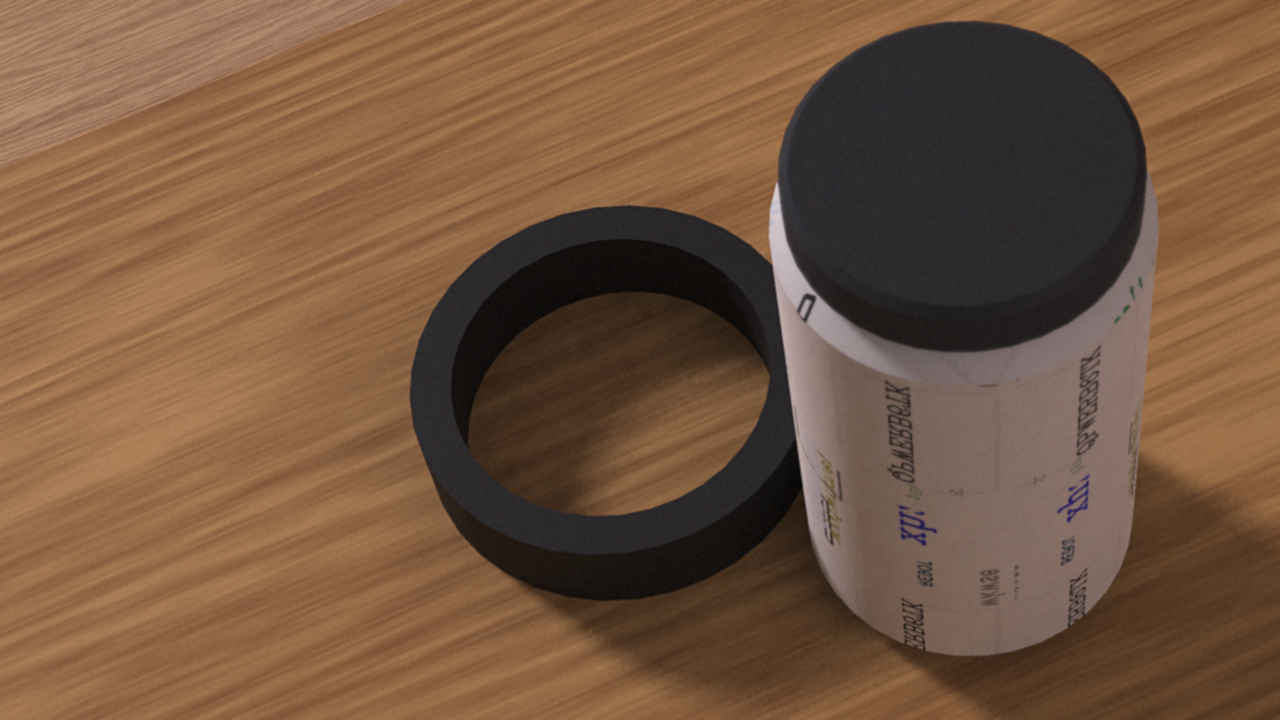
Does the camera see the spot at (1279, 122) at a greater distance than the jar at (966, 330)? Write 1 for yes and 0 for no.
1

Estimate, in the real 3D scene, the distance from the spot at (771, 418) to the spot at (1203, 538). (Unit: cm) Just the number.
10.3

Tell me the distance between the camera and the spot at (1145, 448). (Unit: cm) Just the number.
61.5

camera to the spot at (1203, 538) distance pls
(Unit: cm) Just the number.
60.1

Tell me how far into the scene the spot at (805, 161) sits, measured from the camera. (Unit: cm) Just the number.
49.1

Estimate how far from the lens the spot at (559, 292) is. (Unit: cm) Just the number.
64.9

